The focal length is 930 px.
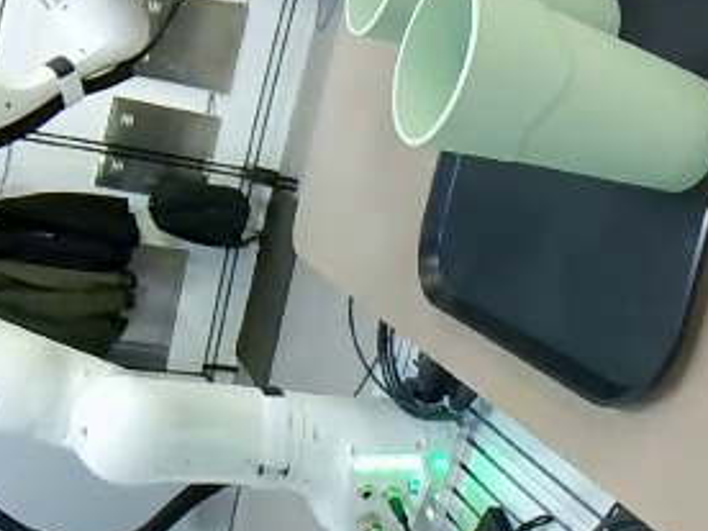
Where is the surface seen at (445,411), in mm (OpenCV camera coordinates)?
(97, 156, 984)

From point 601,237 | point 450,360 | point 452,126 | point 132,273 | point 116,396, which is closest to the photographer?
point 452,126

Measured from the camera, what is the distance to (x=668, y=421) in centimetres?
46.7

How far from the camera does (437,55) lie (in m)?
0.473

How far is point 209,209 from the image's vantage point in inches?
165.23

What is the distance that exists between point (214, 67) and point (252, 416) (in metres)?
3.547

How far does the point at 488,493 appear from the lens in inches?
35.30

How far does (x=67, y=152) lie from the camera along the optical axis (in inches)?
164.08

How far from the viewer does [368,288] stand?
2.944 ft

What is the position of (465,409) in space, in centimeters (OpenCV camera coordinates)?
(11.8, 15.2, 97.4)

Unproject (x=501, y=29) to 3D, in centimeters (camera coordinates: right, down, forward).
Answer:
(6.4, -10.6, 40.1)

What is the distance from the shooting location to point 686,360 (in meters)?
0.463

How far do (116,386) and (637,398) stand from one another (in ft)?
1.887

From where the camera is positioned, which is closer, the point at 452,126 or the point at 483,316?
the point at 452,126

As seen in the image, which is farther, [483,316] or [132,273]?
[132,273]

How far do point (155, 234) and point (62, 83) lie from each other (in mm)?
3415

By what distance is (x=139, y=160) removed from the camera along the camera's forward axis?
166.67 inches

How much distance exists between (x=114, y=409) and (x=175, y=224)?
3.349 meters

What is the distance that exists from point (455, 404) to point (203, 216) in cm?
333.4

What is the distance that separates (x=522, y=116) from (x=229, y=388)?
629mm

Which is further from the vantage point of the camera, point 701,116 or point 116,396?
point 116,396

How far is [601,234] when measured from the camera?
55.1 cm

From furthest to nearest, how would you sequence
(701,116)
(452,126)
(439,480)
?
1. (439,480)
2. (701,116)
3. (452,126)
